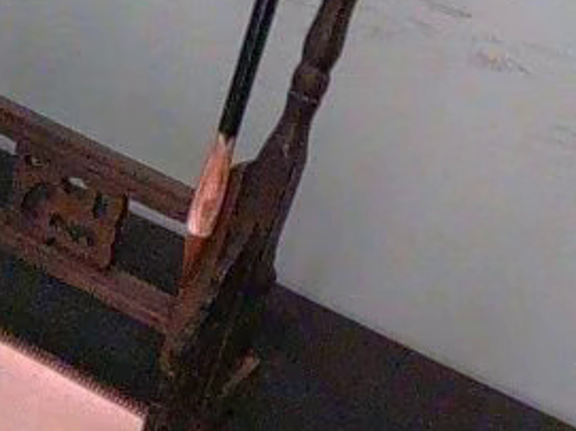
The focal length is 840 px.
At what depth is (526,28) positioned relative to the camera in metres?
0.404

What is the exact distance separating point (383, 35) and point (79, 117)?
19.6 cm

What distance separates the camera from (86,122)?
20.63 inches

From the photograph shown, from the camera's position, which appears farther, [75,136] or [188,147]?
[188,147]

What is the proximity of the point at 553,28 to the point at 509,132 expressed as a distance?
0.183 feet

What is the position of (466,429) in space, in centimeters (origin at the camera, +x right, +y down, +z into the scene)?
(9.1, 10.9, 41.2)

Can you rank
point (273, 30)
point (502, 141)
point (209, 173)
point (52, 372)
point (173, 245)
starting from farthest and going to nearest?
point (173, 245) → point (273, 30) → point (502, 141) → point (52, 372) → point (209, 173)

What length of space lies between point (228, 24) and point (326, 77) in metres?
0.200

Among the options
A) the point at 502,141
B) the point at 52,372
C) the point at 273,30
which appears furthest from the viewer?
the point at 273,30

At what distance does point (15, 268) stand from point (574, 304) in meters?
0.284

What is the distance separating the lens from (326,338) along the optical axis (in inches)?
17.85

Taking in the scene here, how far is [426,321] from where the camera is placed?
469 mm

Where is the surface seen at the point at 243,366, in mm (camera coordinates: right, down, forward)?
(-19, 67, 371)

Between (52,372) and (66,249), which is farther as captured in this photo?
(52,372)

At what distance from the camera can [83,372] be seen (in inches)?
14.60

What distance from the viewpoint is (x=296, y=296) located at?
48.5 cm

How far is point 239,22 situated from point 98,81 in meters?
0.098

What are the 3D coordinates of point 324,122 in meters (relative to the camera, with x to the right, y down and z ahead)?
(0.021, -0.050, 0.462)

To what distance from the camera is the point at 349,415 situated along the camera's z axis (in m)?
0.399

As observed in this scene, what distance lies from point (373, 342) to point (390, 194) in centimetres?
8.3

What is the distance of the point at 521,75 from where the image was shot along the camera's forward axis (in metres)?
0.411

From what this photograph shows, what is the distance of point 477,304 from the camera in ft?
1.490

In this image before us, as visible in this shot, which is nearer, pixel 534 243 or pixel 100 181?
pixel 100 181
